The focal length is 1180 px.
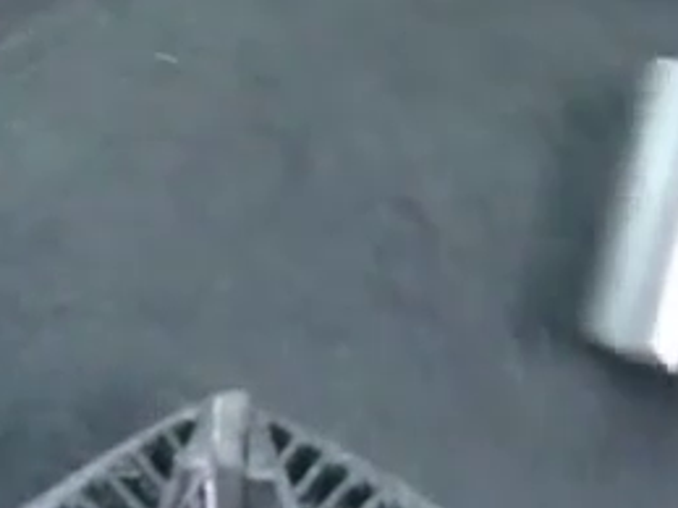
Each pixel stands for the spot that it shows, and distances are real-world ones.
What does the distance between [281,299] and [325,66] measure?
0.037 meters

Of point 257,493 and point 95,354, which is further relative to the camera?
point 95,354

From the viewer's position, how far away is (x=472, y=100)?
0.564 ft

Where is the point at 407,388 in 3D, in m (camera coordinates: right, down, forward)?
(0.010, 0.019, 0.166)

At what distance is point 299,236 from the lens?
0.176 metres

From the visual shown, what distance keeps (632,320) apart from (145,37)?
92 mm

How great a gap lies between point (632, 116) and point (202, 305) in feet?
0.226

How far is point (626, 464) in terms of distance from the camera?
154 millimetres

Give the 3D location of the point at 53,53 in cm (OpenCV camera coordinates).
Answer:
(-4.7, -3.3, 19.7)

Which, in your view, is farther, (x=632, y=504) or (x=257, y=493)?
(x=632, y=504)

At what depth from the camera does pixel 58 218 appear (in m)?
0.191

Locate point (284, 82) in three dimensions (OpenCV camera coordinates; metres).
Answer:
(-0.009, -0.027, 0.182)

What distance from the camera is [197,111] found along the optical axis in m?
0.186

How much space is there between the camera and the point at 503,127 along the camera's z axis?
0.169 metres

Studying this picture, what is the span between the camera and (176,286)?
0.181 m

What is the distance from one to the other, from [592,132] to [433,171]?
0.077ft

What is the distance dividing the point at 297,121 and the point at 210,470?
8.0 cm

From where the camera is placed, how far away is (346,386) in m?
0.169

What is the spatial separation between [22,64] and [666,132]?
0.353ft

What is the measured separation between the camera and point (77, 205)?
0.624 ft
